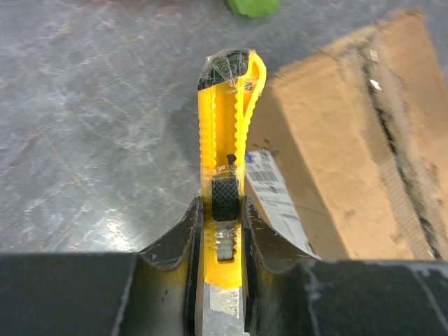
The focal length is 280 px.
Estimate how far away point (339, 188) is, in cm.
18.9
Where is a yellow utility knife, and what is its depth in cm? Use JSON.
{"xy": [232, 80], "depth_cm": 12.8}
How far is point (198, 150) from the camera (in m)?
0.342
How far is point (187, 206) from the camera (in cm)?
33.9
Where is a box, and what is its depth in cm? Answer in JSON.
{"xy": [347, 157], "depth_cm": 19.2}
